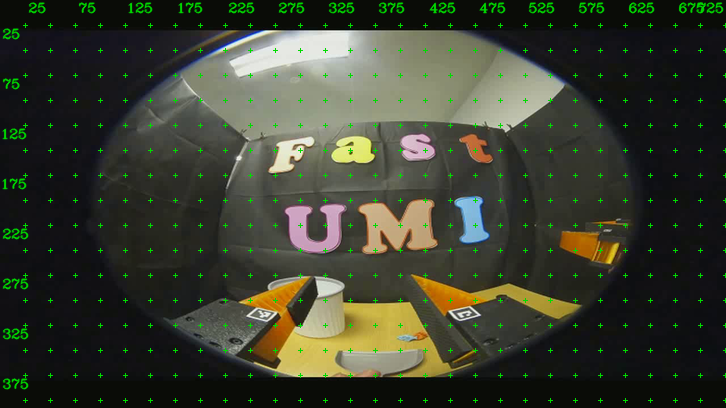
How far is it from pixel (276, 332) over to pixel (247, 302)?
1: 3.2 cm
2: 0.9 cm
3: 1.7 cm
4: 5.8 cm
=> 1
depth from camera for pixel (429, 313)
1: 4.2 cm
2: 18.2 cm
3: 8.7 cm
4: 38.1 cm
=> 3
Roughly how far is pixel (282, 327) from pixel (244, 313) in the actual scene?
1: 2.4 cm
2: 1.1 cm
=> 1
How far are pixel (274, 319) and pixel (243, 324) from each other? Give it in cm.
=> 1.9 cm
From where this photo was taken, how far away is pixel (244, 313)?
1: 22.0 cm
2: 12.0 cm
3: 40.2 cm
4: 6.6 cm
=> 4
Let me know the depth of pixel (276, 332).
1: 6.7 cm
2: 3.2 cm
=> 1
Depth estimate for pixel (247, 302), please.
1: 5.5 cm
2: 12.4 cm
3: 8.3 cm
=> 3
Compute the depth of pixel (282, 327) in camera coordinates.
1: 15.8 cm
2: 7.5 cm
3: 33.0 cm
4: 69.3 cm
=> 2
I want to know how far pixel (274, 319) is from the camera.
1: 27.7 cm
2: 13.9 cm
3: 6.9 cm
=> 3
